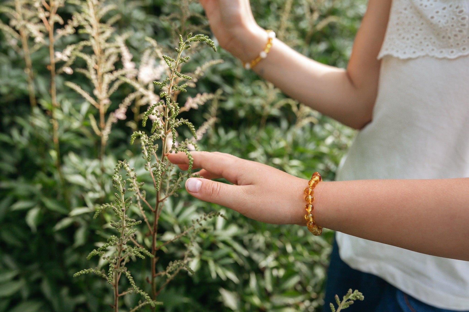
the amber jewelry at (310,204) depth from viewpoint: 454 mm.
